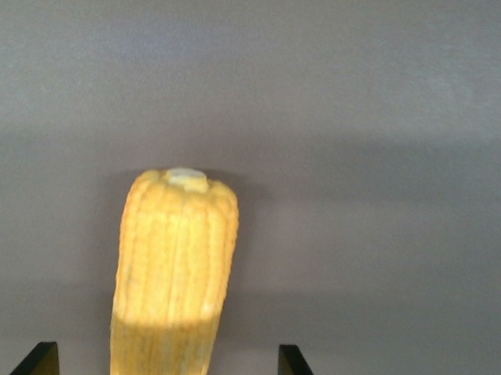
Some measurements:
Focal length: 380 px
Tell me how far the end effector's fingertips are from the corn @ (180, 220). 2.5 in
